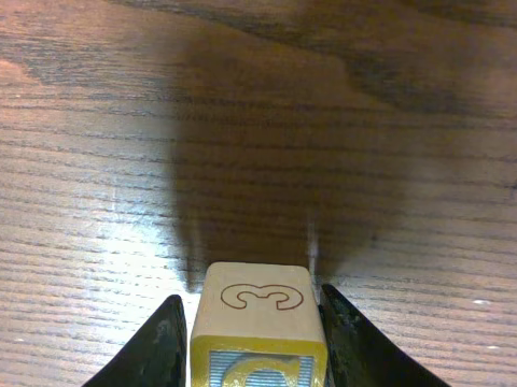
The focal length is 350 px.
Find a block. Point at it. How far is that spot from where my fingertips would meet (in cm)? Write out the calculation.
Where the fingertips would meet: at (241, 320), depth ≈ 9.5 cm
Block: at (259, 347), depth ≈ 7.2 cm
Ahead = object depth - fingertip depth = 7.2 - 9.5 = -2.3 cm
Right of the fingertips ≈ 0.4 cm
Down from the fingertips ≈ -0.3 cm
Total distance = sqrt(ahead^2 + right^2 + down^2) = sqrt((-2.3)^2 + 0.4^2 + (-0.3)^2) = 2.4 cm
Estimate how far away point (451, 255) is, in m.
0.098
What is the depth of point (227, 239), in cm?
10.0
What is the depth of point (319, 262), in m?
0.101
